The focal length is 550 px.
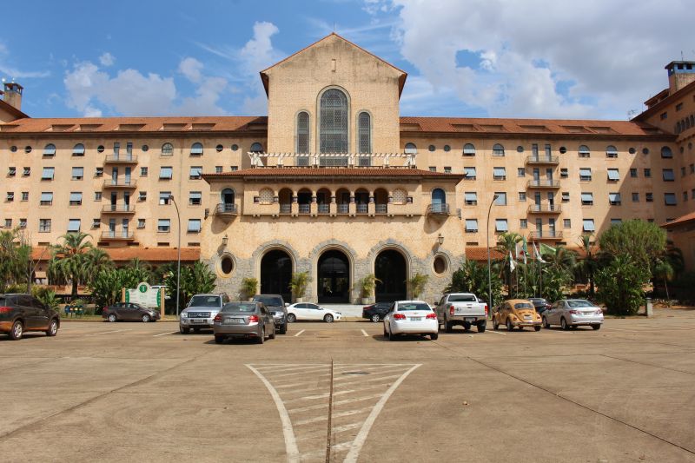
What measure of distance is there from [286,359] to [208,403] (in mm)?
6279

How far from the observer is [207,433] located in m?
6.34

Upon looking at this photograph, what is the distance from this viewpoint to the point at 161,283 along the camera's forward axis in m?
48.7

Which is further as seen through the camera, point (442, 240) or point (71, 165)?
point (71, 165)

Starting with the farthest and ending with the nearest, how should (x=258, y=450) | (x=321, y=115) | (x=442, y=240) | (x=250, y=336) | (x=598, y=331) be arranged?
(x=321, y=115)
(x=442, y=240)
(x=598, y=331)
(x=250, y=336)
(x=258, y=450)

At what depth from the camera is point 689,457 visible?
536cm

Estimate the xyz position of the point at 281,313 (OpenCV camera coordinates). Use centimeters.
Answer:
(-306, 376, 2509)

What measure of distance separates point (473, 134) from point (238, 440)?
64.1m

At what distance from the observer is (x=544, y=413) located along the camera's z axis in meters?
7.40

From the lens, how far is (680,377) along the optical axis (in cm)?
1038

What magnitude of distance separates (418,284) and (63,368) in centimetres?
3784

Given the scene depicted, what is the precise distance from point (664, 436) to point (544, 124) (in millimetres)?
70351

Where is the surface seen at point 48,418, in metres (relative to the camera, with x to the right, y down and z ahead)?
(-3.82, 2.39, 6.96)

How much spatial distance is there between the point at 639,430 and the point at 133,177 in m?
67.6

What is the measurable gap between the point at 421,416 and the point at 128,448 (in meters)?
3.62

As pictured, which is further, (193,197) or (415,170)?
(193,197)

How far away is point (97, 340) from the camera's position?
67.4 ft

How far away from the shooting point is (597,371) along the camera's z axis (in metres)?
11.4

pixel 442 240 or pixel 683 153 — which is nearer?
pixel 442 240

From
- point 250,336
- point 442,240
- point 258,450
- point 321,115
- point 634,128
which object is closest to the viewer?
point 258,450

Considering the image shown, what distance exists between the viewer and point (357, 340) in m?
20.7

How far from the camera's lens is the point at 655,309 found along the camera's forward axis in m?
48.0

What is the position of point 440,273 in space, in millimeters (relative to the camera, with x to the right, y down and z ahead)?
(8386, 3780, 49438)
